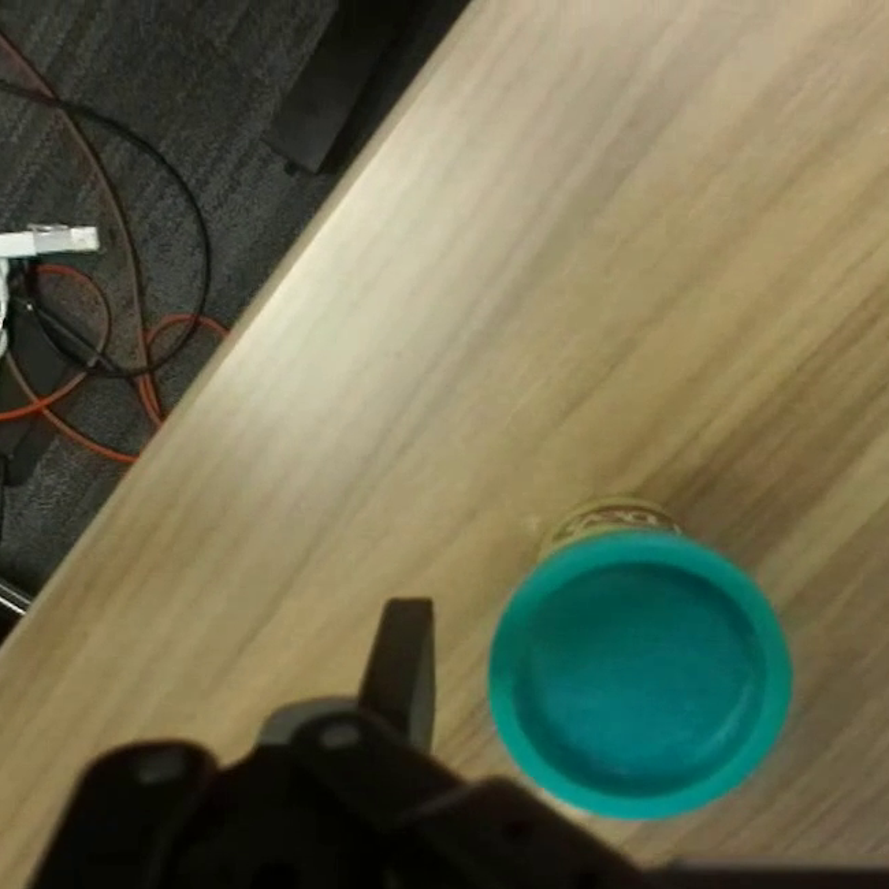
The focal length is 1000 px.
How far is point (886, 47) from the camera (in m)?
0.19
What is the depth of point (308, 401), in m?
0.21
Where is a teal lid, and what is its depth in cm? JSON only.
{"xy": [642, 661], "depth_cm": 17.1}
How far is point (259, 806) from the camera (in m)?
0.11
